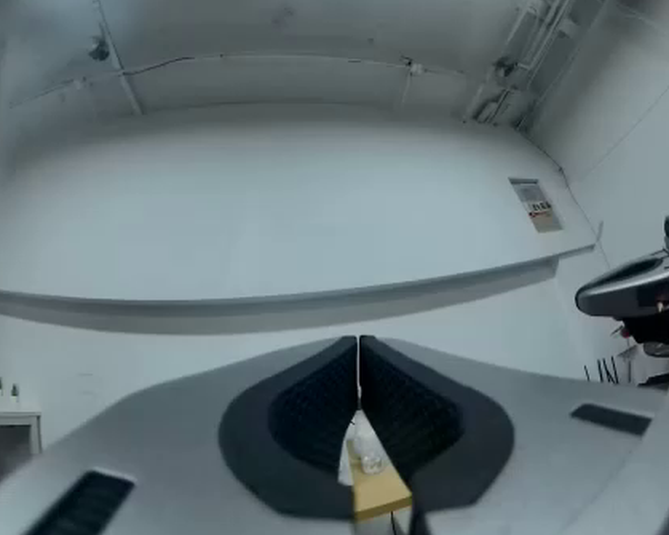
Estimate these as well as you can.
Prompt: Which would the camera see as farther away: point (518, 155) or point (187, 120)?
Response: Point (518, 155).

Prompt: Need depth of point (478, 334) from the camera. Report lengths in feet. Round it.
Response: Roughly 4 feet.

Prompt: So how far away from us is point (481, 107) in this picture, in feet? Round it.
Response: Roughly 6 feet.

